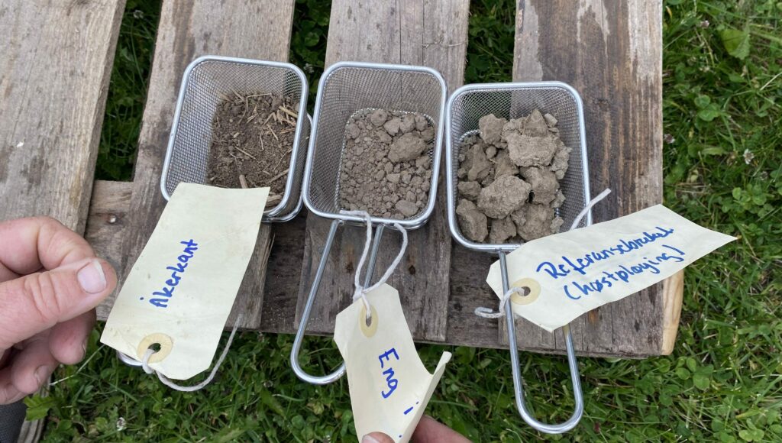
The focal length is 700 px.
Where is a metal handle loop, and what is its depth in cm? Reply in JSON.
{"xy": [518, 376], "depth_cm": 35.9}
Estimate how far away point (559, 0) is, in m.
0.475
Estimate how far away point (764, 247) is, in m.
0.584
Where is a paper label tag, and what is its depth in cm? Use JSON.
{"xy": [601, 263], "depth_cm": 36.0}
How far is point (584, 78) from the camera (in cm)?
46.2
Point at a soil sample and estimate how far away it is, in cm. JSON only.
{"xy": [511, 180], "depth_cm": 42.9}
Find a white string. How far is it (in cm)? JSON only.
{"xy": [520, 290], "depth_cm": 35.7}
